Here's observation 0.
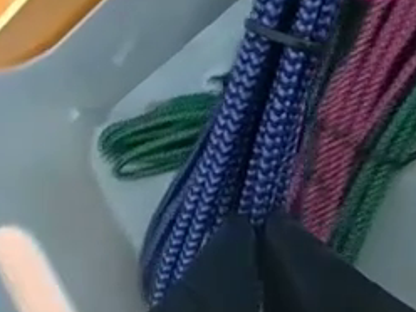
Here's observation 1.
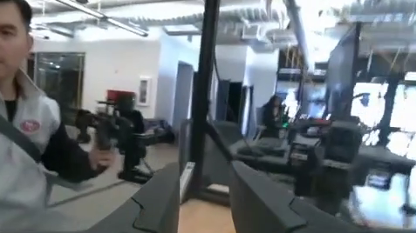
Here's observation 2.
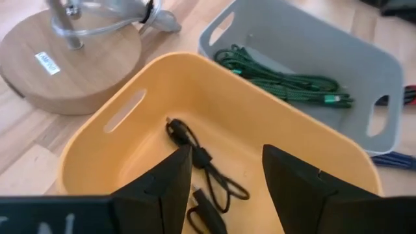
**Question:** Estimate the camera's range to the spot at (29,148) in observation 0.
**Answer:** around 19.3 centimeters

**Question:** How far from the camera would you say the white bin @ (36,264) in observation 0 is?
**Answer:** around 18.1 centimeters

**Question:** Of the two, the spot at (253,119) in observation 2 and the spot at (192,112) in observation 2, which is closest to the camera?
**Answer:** the spot at (253,119) in observation 2

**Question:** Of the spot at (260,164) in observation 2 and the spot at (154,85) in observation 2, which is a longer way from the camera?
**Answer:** the spot at (260,164) in observation 2

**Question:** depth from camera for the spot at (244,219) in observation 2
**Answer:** around 19.8 centimeters

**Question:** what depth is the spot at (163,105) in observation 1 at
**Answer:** around 569.1 centimeters

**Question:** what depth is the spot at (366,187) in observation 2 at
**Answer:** around 15.9 centimeters

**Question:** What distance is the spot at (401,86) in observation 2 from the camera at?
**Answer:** around 21.1 centimeters

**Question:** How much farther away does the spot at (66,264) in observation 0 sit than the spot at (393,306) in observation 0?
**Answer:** around 11.9 centimeters

